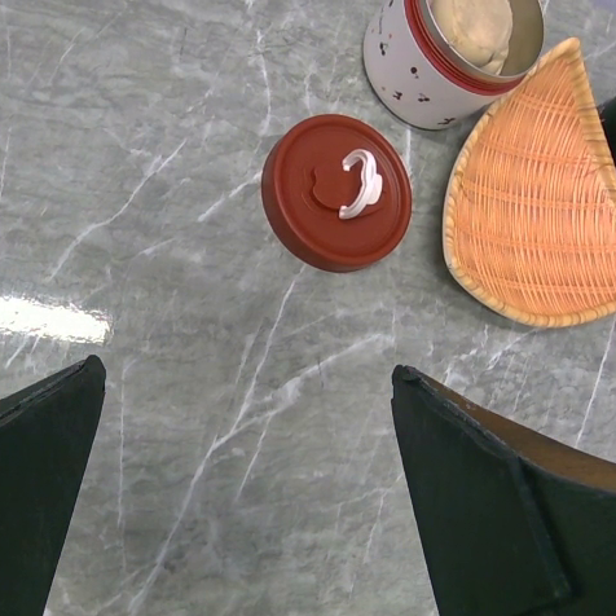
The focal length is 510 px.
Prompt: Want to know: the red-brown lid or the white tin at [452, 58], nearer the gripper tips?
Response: the red-brown lid

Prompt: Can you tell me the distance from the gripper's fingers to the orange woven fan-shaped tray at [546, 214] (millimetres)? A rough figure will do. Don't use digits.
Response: four hundred three millimetres

